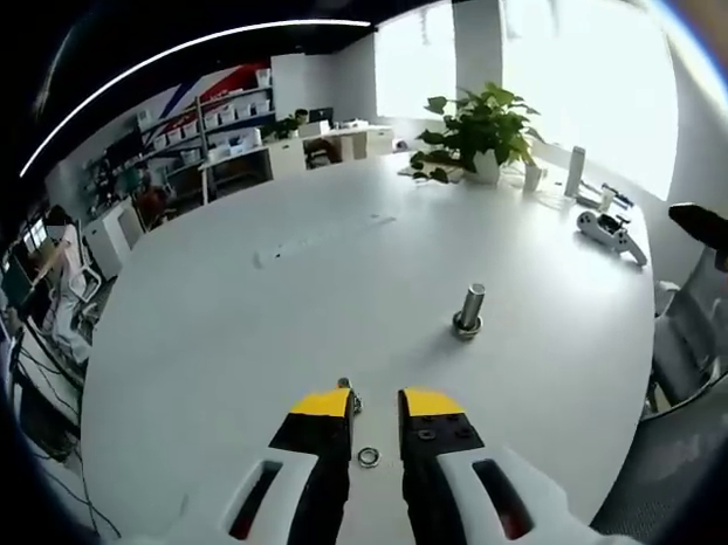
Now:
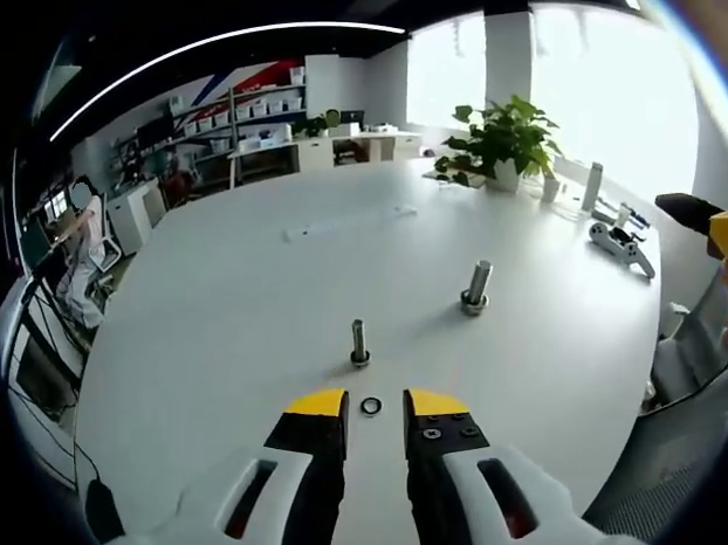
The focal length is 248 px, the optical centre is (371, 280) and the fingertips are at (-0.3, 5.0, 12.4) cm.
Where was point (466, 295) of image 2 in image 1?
[458, 318]
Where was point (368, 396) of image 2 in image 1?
[365, 446]
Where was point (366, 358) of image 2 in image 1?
[359, 405]
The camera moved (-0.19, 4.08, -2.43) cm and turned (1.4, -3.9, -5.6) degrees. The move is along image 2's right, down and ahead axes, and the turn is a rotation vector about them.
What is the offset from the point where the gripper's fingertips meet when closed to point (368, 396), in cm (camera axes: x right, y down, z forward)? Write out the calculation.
Same point in image 1: (365, 446)
Lens distortion: too large to triangulate
Depth by eye: about 21.4 cm
Right of the camera: about -0.2 cm
Down from the camera: about 10.9 cm
From the fingertips = (right, down, depth) - fingertips = (-0.2, 10.9, 21.4) - (-0.3, 5.0, 12.4) = (0.1, 5.9, 9.0) cm
Would the fingertips close on that exact spot? no
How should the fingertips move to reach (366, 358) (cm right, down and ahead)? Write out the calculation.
Same point in image 1: (359, 405)
Lens distortion: too large to triangulate
Depth by eye: about 24.2 cm
Right of the camera: about -0.5 cm
Down from the camera: about 7.9 cm
From the fingertips = (right, down, depth) - fingertips = (-0.5, 7.9, 24.2) - (-0.3, 5.0, 12.4) = (-0.2, 2.9, 11.8) cm
Would the fingertips close on that exact spot? no
